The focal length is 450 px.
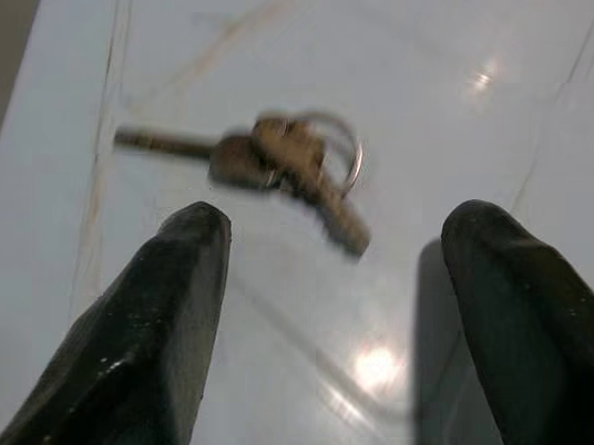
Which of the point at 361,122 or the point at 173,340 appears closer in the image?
the point at 173,340

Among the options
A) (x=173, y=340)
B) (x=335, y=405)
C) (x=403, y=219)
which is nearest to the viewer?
(x=173, y=340)

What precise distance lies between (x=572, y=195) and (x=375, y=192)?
56mm

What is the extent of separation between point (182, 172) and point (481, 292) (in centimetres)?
8.2

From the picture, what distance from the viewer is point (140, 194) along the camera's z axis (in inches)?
4.68

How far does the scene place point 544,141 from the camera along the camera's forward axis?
0.130 meters

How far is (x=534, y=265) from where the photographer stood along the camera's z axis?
7.0 centimetres

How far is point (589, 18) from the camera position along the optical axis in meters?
0.162

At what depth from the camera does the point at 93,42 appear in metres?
0.150

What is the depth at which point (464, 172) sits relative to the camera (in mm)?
124

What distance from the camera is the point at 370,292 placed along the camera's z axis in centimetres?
10.5

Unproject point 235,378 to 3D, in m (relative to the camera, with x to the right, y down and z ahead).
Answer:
(-0.013, 0.032, 0.095)

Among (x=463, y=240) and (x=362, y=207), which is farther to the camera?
(x=362, y=207)

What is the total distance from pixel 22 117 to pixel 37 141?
11 mm

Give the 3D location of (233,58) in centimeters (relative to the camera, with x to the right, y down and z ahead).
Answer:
(-2.1, -5.5, 14.8)

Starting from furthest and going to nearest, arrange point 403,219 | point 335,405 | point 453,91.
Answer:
point 453,91 > point 403,219 > point 335,405

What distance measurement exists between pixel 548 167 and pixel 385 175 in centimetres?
4.9

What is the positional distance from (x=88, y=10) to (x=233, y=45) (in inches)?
2.21

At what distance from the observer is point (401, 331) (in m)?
0.100

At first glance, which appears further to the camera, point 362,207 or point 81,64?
point 81,64

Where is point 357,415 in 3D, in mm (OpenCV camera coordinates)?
(12, 39, 91)

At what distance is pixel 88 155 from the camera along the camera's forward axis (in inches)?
4.93

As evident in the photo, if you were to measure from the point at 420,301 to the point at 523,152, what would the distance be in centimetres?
6.0
